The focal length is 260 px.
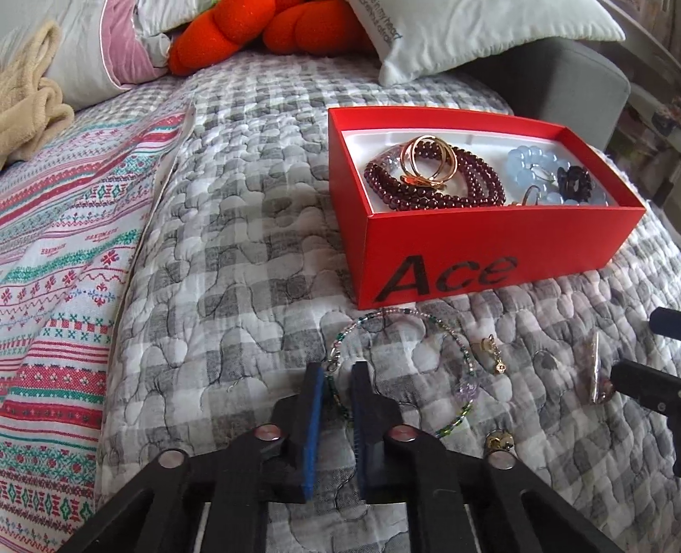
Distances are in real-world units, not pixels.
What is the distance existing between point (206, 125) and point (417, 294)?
31.3cm

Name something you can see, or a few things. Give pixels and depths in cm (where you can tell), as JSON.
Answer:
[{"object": "red box", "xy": [481, 255], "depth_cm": 12.6}, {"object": "beaded bracelet", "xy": [460, 362]}]

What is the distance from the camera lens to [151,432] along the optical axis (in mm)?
107

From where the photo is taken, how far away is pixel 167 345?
0.132m

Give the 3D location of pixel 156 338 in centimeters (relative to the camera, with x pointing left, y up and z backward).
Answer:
(9.2, -2.6, -13.5)

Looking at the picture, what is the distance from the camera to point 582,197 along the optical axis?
5.40 inches

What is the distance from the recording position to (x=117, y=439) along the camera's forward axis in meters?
0.107

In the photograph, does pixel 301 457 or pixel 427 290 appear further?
pixel 427 290

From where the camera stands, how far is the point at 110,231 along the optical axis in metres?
0.234

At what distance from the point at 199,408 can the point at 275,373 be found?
3.7 cm

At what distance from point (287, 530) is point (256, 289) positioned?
10.9 centimetres

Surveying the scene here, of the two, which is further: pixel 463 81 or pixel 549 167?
pixel 463 81

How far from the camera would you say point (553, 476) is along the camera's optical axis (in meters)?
0.093

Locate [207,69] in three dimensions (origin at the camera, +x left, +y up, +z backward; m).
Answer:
(0.273, 0.442, -0.481)

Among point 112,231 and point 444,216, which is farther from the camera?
point 112,231

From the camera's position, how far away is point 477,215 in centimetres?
10.5

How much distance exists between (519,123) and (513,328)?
0.139 meters

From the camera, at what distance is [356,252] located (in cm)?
12.9
